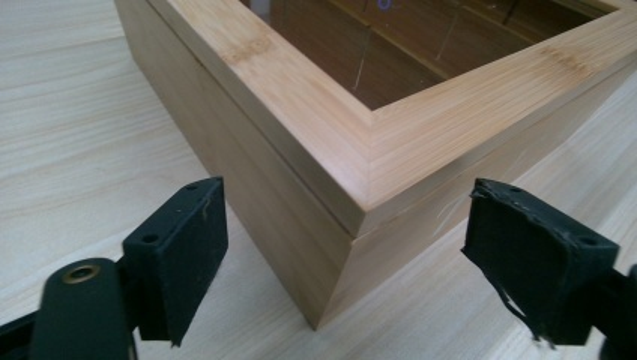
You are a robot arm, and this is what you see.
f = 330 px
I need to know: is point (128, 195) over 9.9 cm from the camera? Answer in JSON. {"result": true}
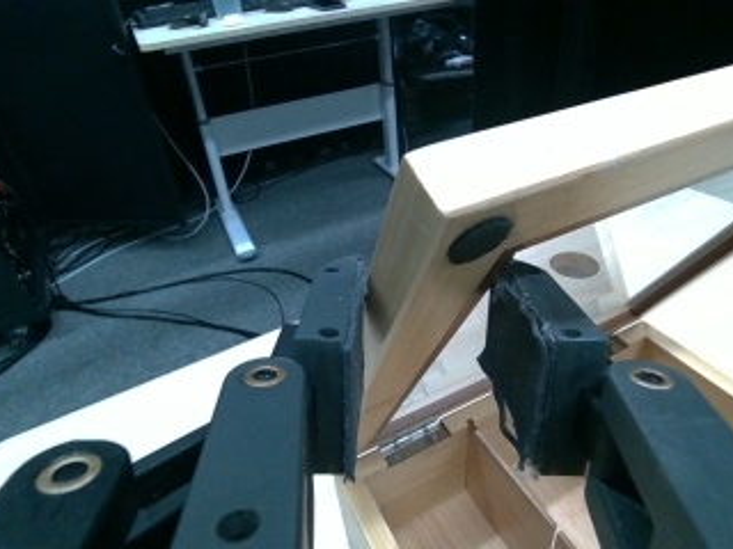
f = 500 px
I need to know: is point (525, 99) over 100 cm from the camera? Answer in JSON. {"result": true}
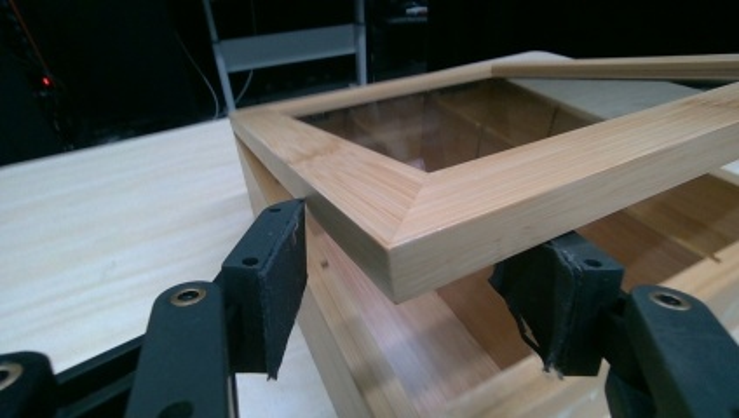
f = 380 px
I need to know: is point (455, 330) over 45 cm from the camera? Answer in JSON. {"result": false}
